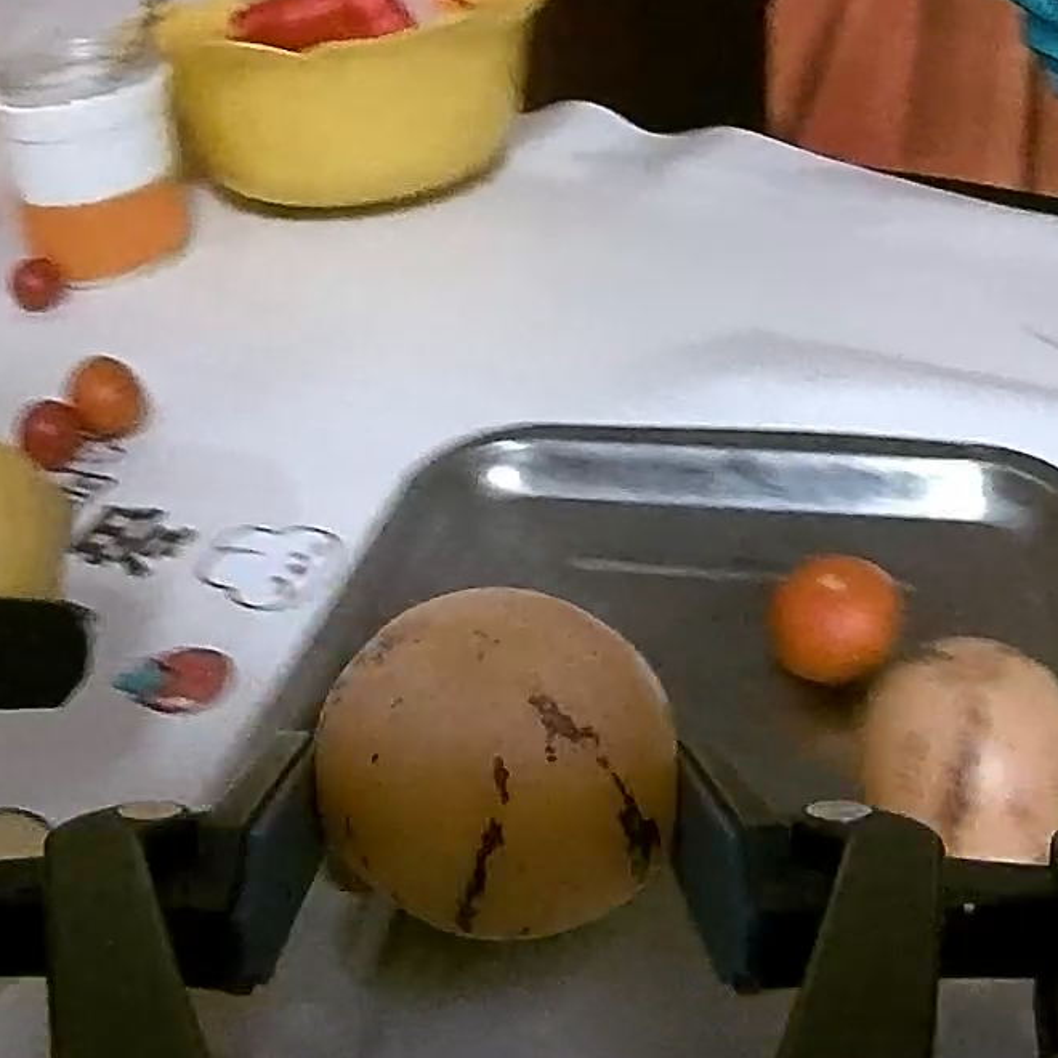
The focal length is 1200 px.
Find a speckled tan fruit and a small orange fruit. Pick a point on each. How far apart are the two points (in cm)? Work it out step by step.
Speckled tan fruit: pixel (494, 760), depth ≈ 12.4 cm
Small orange fruit: pixel (835, 616), depth ≈ 27.6 cm
Gap across the image ≈ 8.2 cm
Depth gap = 27.6 - 12.4 = 15.2 cm
Distance = √(gap across the image² + depth gap²) = √(8.2² + 15.2²) = 17.3 cm
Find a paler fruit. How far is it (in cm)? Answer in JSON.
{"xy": [975, 749], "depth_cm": 21.2}
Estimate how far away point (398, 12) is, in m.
0.530
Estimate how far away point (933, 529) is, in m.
0.334
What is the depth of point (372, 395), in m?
0.438
